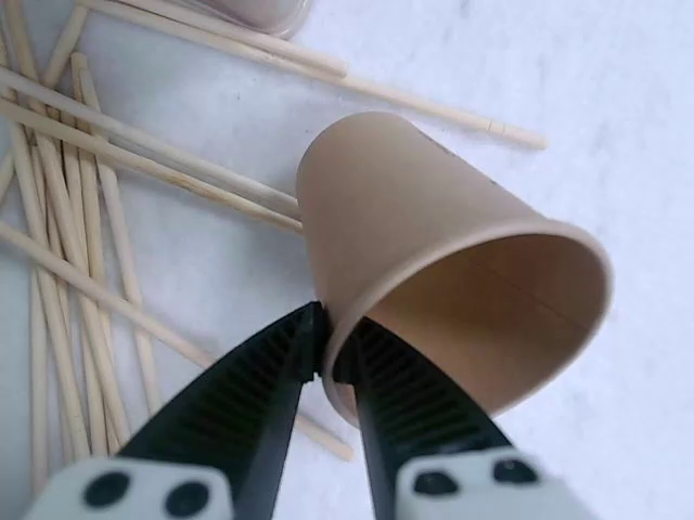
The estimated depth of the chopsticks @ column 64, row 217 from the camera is 0.192 m.
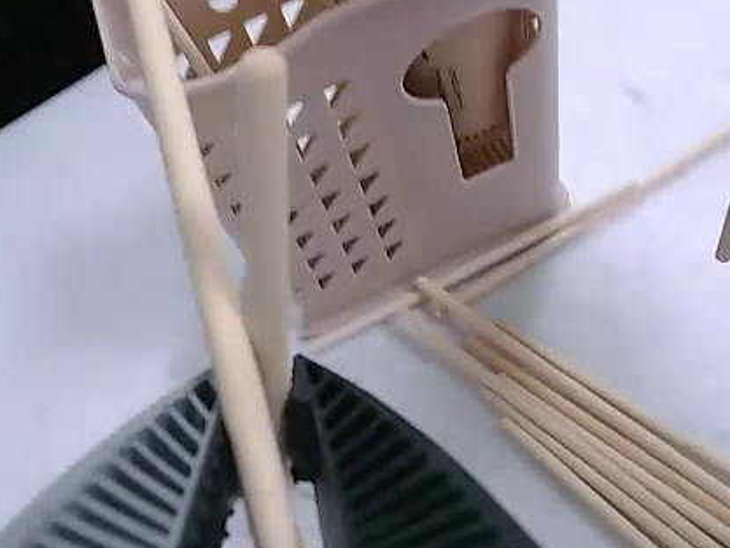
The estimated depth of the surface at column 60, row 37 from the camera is 0.741 m.
